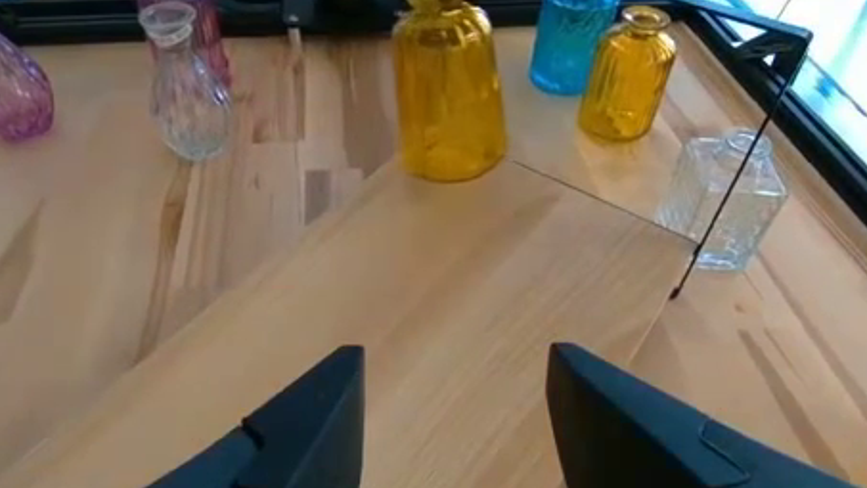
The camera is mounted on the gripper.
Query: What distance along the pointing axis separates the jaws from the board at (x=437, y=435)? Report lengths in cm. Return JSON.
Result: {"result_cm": 14.6}
